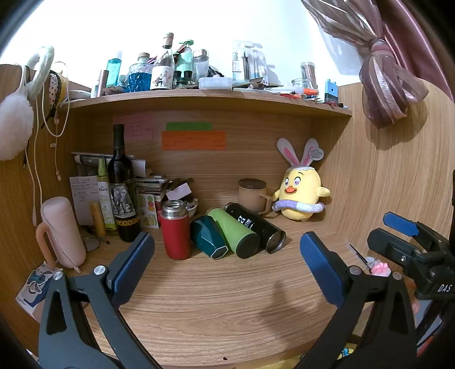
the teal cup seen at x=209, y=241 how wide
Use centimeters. 6.8 cm
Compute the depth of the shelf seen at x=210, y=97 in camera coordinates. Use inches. 12.8 in
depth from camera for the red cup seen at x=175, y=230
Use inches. 13.0 in
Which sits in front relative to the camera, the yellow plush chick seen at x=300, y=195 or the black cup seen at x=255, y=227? The black cup
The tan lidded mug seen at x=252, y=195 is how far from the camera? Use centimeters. 53.0 cm
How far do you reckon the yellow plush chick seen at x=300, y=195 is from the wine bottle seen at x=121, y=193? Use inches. 19.3 in
